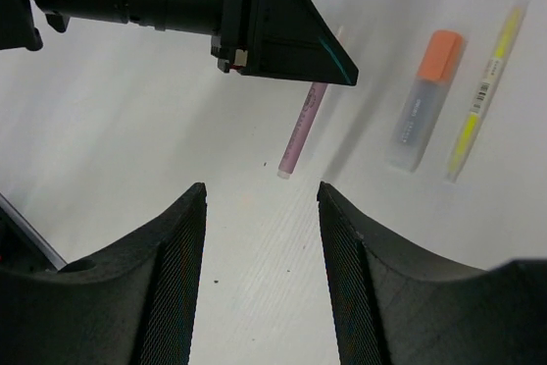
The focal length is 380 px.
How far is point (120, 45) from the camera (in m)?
0.48
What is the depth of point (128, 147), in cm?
43.3
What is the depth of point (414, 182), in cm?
30.0
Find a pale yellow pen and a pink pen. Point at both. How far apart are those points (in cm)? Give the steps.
Pale yellow pen: pixel (509, 32), depth ~ 29.4 cm
Pink pen: pixel (318, 89), depth ~ 29.2 cm
Gap across the image ~ 15.6 cm
Depth gap = 29.4 - 29.2 = 0.2 cm
Distance = sqrt(gap across the image**2 + depth gap**2) = sqrt(15.6**2 + 0.2**2) = 15.6 cm
